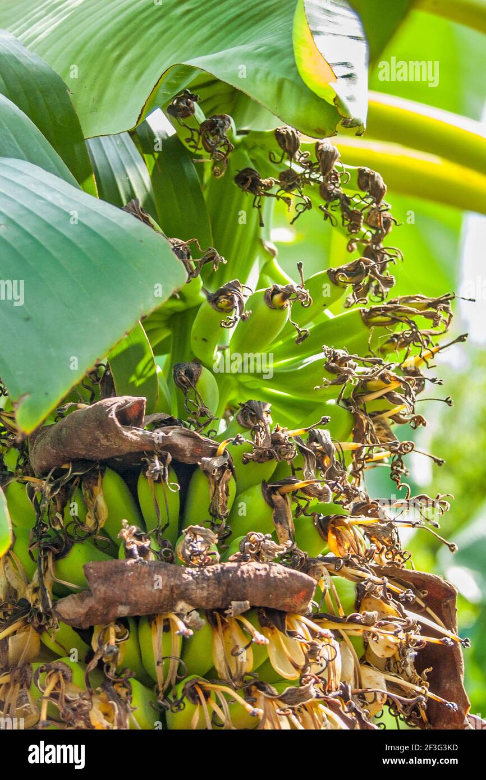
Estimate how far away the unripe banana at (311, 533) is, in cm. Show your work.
Endpoints: (315, 504), (315, 557)
Physical size ≈ 3.3 cm
Size in pixels = 557 - 504 = 53 px
Focal length ≈ 2880 px
Depth = focal length * physical size / size in pixels = 2880 * 3.3 / 53 = 179.3 cm
